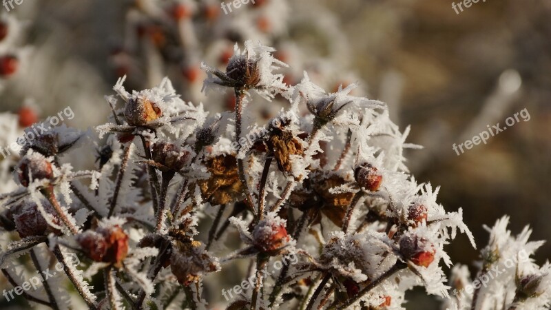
<question>Give me the range from the camera to the withered bud near 105,244. [m]</question>
<answer>0.231 meters</answer>
<question>how long the frozen flower near 250,71 is (m)?</question>
<answer>0.025 meters</answer>
